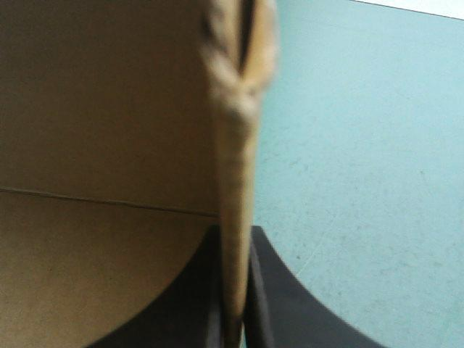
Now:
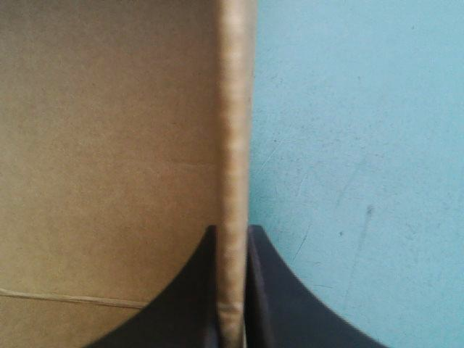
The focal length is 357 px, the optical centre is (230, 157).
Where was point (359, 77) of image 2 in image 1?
[408, 167]
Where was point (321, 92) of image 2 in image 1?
[355, 183]
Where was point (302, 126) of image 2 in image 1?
[331, 231]
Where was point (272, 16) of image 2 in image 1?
[281, 89]
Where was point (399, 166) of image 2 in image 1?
out of view
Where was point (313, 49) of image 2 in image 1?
[337, 128]
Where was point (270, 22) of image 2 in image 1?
[278, 95]
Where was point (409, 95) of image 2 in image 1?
out of view
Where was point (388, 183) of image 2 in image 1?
out of view
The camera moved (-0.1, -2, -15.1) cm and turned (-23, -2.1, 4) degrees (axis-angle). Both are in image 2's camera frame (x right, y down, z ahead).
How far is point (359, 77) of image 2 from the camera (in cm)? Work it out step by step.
In image 1: (408, 167)
Lens distortion: small
With the camera's turn undone = (408, 167) rotated by (23, 2.1, -4) degrees = (435, 1)
Disparity in x = 435 − 359 = 76 px
Pixels from centre = 435 − 230 = 205 px
Depth = (focal length × move right − pixels from centre × move ahead) ÷ disparity = (357 × (-0.1) − 205 × (-15.1)) ÷ 76 = (-35.7 − (-3095.5)) ÷ 76 = 3059.8 ÷ 76 = 40.3 cm
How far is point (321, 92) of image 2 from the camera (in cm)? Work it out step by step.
In image 1: (355, 183)
Lens distortion: small
With the camera's turn undone = (355, 183) rotated by (23, 2.1, -4) degrees = (374, 24)
Disparity in y = 24 − 92 = -68 px
Pixels from centre = 24 − 157 = -133 px
Depth = (focal length × move down − pixels from centre × move ahead) ÷ disparity = (357 × (-2) − (-133) × (-15.1)) ÷ (-68) = (-714 − 2008.3) ÷ (-68) = -2722.3 ÷ (-68) = 40.0 cm
